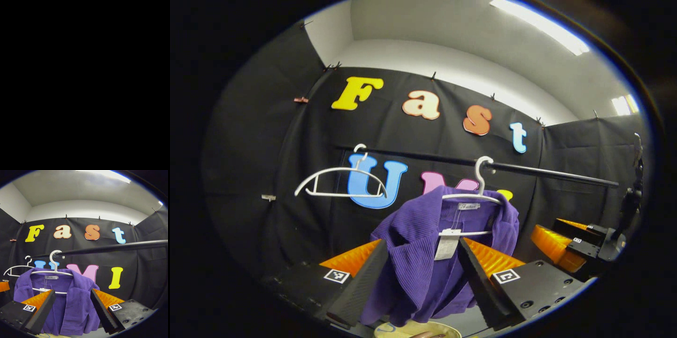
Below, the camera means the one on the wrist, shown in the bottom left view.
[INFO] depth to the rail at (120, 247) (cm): 15.5
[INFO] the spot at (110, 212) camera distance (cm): 147.8
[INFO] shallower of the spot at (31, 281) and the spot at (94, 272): spot at (31, 281)
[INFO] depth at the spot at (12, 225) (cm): 66.3
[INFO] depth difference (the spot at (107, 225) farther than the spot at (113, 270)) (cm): 19.6
